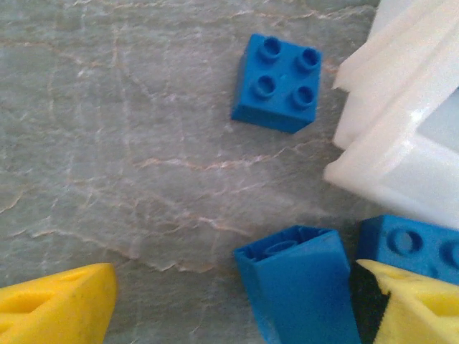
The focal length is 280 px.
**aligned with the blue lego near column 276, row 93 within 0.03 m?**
No

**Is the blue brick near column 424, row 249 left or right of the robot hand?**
Right

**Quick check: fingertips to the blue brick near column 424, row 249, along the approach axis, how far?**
1 cm

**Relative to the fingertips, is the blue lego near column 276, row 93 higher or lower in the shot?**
Higher

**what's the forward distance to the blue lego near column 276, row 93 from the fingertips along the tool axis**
5 cm

